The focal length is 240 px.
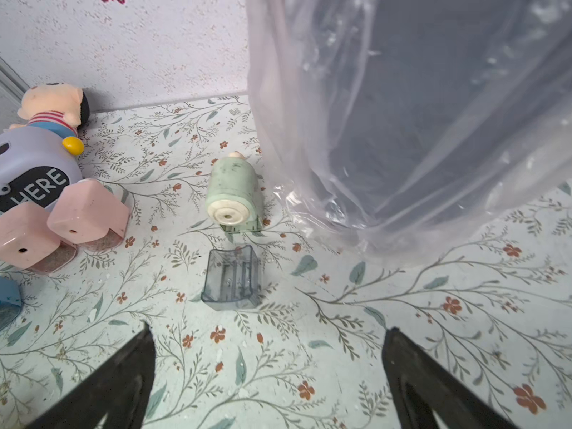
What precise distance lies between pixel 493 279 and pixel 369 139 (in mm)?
217

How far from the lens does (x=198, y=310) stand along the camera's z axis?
11.24 inches

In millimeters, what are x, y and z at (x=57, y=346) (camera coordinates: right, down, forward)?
(-287, 154, 284)

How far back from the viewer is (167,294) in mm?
301

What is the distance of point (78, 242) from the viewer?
31.7cm

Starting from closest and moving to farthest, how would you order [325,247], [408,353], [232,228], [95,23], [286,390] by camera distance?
[408,353] → [286,390] → [325,247] → [232,228] → [95,23]

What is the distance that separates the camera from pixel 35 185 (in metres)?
0.361

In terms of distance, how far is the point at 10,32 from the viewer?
18.19 inches

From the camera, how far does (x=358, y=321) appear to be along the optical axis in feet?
0.847

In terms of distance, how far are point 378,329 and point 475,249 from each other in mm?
140

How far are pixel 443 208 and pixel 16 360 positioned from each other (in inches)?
19.59

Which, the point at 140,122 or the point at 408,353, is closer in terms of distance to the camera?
the point at 408,353

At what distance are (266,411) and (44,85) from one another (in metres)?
0.685

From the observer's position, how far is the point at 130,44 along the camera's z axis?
1.567 feet

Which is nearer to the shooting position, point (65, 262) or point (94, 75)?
point (65, 262)

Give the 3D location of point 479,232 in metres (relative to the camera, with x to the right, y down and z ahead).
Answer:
(0.221, 0.019, 0.292)

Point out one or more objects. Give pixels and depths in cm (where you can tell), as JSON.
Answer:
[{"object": "green sharpener", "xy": [233, 190], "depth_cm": 25.7}, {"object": "bin", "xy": [450, 111]}, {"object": "tray", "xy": [232, 278], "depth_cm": 29.9}, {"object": "desk", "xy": [413, 334]}]

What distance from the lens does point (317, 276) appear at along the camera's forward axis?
0.289m
